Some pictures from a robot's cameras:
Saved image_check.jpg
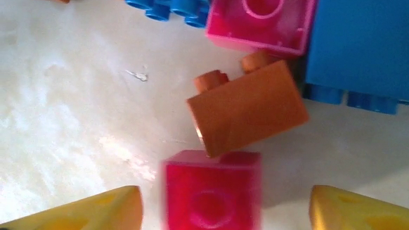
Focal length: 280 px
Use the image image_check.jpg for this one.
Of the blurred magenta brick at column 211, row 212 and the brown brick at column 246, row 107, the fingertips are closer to the blurred magenta brick.
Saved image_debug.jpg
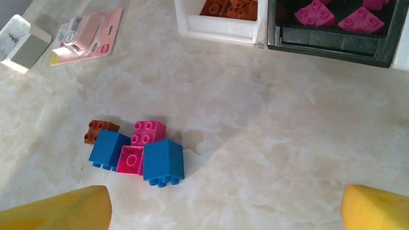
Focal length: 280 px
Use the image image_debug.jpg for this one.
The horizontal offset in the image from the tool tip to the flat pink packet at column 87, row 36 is 22.4cm to the left.
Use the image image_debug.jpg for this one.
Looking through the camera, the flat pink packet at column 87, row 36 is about 44.7cm away.
